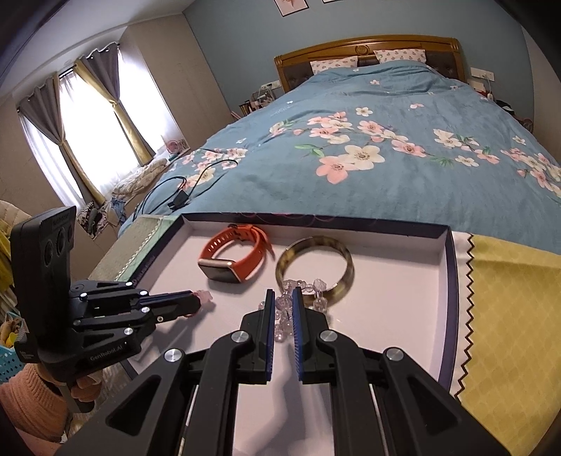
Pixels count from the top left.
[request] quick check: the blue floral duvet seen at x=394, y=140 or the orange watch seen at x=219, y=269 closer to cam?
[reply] The orange watch
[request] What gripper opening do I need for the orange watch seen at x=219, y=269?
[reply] About 6.9 centimetres
